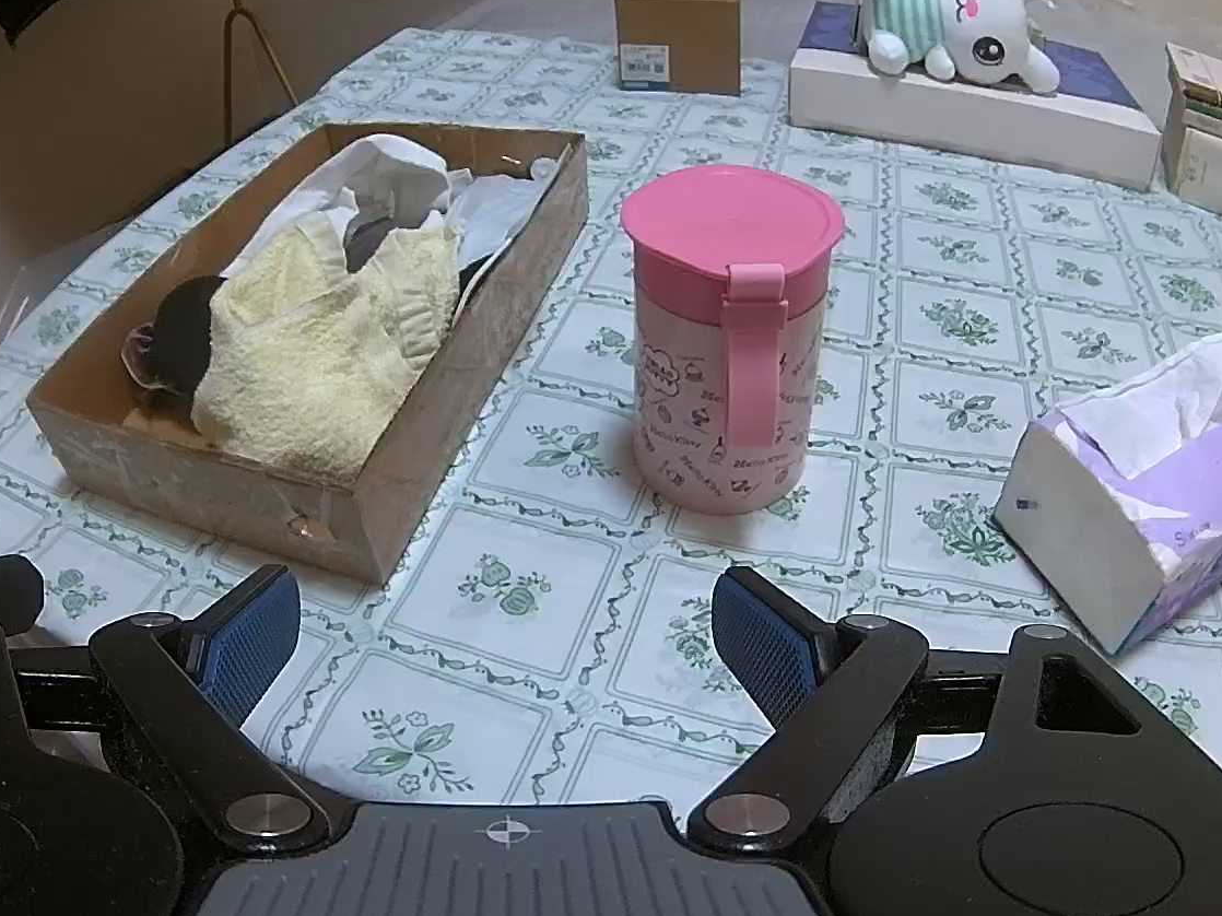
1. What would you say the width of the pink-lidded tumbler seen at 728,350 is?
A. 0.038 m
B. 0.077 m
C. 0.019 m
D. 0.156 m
B
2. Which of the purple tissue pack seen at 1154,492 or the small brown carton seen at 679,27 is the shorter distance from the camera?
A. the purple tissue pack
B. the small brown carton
A
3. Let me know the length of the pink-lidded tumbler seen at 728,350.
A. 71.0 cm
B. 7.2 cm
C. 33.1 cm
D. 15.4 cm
D
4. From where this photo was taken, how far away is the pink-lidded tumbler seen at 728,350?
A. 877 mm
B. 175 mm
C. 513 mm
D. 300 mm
D
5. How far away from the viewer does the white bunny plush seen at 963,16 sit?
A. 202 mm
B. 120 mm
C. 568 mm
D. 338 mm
C
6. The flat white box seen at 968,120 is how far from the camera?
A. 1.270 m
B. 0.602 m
B
